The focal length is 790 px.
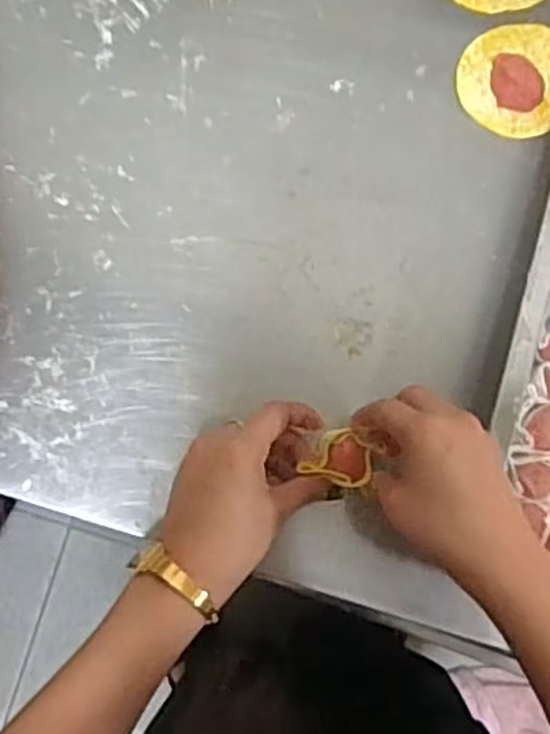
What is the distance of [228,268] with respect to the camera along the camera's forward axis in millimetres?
523

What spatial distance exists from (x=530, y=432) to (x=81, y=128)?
35.3 cm

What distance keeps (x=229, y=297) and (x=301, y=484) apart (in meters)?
0.13

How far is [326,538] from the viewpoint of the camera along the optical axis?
0.50 metres

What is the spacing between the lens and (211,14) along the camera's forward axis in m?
0.55

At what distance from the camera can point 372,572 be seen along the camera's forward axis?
1.612 ft

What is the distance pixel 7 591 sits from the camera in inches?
46.40

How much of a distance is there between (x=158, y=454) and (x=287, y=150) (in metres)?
0.22

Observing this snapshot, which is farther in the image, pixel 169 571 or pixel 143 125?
pixel 143 125

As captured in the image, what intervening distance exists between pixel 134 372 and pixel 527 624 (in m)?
0.27

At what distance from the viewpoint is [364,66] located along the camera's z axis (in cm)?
55.8

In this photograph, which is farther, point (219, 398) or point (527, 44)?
point (527, 44)

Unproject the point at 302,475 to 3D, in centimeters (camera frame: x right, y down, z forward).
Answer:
(1.6, 6.4, 47.0)

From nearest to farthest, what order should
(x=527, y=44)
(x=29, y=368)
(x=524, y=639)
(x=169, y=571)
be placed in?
(x=524, y=639), (x=169, y=571), (x=29, y=368), (x=527, y=44)

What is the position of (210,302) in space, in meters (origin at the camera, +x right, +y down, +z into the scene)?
(-0.043, -0.042, 0.518)

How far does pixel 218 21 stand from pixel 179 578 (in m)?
0.38

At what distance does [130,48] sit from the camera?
1.781 ft

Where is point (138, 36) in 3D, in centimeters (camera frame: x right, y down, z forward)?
(-9.7, -23.1, 54.5)

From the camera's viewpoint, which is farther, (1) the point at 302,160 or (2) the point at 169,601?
(1) the point at 302,160

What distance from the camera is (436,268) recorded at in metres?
0.53

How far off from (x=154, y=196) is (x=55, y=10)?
0.513 feet

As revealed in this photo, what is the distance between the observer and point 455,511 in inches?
15.55

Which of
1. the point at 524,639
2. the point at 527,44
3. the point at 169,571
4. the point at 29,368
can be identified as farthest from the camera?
the point at 527,44
